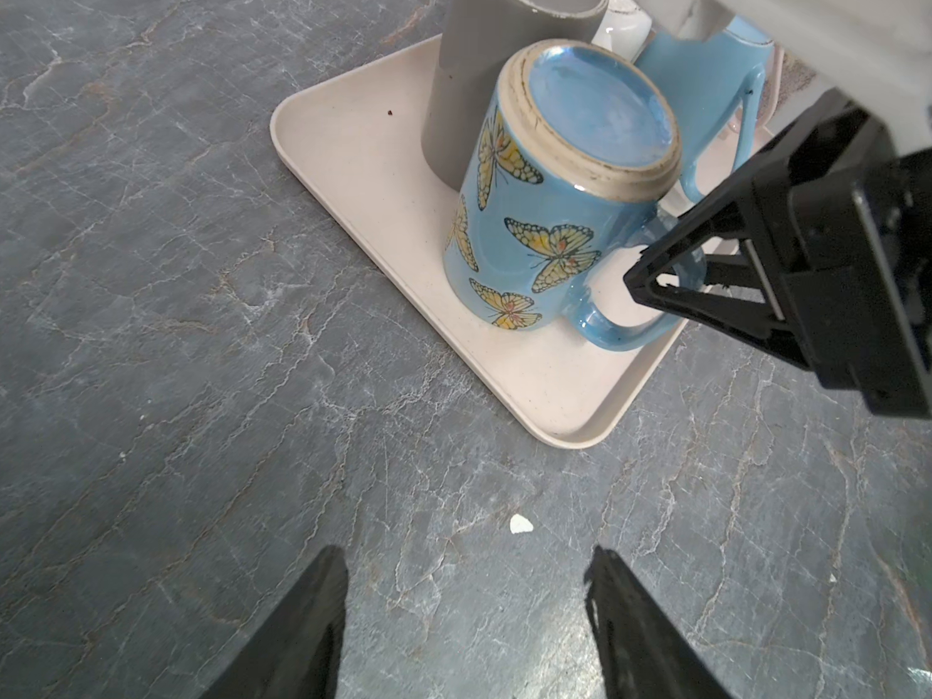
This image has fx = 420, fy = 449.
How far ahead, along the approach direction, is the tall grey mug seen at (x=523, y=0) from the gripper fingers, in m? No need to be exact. 0.17 m
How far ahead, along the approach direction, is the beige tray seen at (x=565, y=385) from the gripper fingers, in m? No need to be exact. 0.14 m
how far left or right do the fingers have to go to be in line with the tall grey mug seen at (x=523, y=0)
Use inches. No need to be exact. right by 1 in
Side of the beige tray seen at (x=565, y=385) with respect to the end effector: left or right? right
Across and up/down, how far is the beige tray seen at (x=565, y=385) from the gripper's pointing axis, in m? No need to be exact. right by 0.06 m, down by 0.05 m
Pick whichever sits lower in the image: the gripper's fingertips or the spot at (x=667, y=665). the spot at (x=667, y=665)
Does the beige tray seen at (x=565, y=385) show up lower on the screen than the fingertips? no
